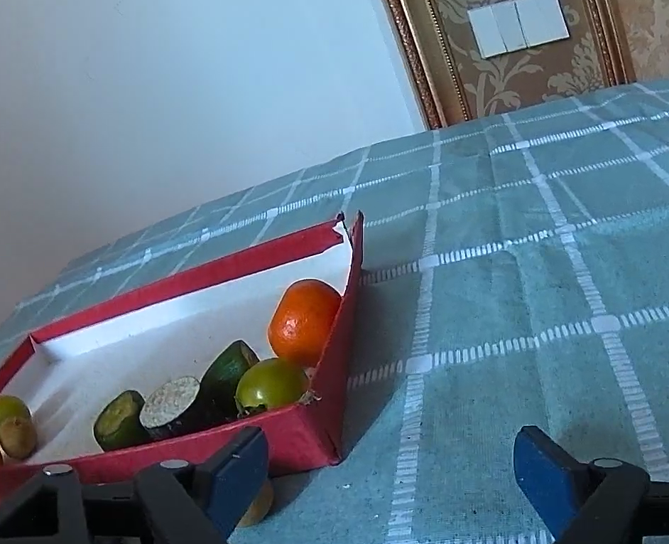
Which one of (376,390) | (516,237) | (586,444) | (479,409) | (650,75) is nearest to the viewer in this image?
(586,444)

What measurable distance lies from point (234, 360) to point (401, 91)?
799 millimetres

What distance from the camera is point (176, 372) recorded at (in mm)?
331

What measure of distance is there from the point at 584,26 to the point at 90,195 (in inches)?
38.69

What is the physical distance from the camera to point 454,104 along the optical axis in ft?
2.815

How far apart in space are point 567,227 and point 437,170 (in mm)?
215

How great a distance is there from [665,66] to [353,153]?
74.2 centimetres

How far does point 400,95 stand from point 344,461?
0.849 meters

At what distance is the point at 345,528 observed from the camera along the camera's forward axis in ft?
0.567

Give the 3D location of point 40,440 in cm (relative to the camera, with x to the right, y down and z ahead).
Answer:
(-20.8, 11.1, 31.7)

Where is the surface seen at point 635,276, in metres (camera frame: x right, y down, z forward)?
(0.152, 0.000, 0.241)

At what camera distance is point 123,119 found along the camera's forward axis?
921 millimetres

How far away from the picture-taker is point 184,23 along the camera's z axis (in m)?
0.868

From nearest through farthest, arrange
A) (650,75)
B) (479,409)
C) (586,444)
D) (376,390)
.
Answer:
(586,444), (479,409), (376,390), (650,75)

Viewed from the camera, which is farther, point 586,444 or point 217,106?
point 217,106

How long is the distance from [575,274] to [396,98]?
2.465 feet

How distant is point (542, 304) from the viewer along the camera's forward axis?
0.249 m

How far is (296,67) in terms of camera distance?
2.990ft

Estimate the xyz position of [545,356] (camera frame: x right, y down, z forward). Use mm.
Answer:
(90, 36, 215)

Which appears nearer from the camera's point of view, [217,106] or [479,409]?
[479,409]

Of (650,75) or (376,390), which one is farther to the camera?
(650,75)

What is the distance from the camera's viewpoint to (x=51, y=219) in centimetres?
97.6

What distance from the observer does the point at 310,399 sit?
0.650 feet
